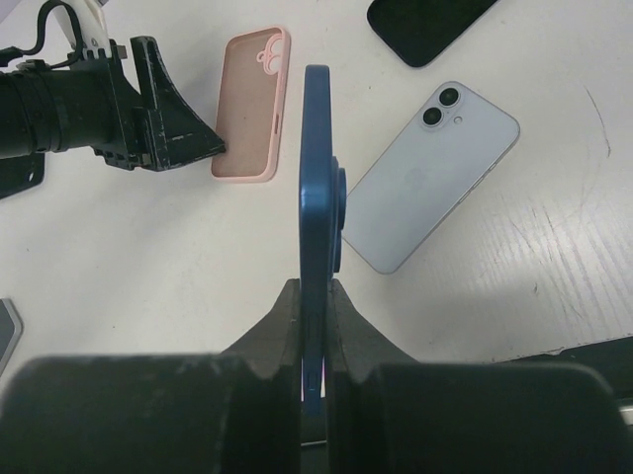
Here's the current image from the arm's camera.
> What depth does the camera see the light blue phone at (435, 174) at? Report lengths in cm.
28.6 centimeters.
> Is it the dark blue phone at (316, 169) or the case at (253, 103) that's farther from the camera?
The case.
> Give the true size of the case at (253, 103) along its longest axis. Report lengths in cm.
15.6 centimeters.
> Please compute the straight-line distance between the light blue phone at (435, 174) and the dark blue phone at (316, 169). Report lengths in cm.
22.0 centimeters.
